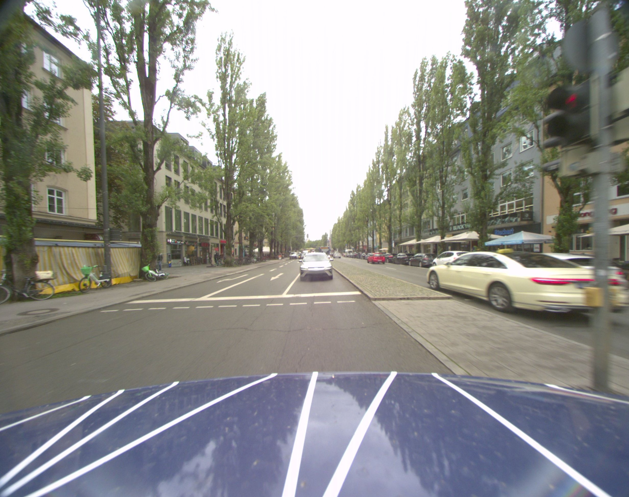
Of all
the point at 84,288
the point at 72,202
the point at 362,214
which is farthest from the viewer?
the point at 362,214

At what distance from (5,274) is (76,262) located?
2.33 m

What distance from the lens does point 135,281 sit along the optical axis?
13951 mm

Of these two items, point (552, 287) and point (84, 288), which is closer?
point (552, 287)

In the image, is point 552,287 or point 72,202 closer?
point 552,287

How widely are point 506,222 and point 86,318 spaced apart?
32.1m

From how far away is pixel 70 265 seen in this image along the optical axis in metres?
10.4

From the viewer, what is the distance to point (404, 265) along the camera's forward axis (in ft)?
88.4

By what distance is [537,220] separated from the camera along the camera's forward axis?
22.2m

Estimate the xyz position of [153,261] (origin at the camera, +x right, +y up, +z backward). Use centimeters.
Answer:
(-1015, -83, -1470)

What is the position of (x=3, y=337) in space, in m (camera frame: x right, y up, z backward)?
(-7.01, -2.02, -5.22)

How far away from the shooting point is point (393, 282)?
10964mm

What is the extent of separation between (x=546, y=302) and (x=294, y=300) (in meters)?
6.36

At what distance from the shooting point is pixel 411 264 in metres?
25.3

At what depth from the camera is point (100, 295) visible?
32.6 feet

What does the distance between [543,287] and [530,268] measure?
633 millimetres

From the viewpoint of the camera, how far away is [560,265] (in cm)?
477

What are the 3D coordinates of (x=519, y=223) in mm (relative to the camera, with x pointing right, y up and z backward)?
(19925, 2432, -22546)

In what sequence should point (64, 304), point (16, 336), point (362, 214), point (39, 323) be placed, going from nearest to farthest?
point (16, 336), point (39, 323), point (64, 304), point (362, 214)

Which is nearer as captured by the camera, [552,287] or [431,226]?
[552,287]

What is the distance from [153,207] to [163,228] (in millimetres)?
14478

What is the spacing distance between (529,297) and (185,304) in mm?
9653

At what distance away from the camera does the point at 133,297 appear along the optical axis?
380 inches
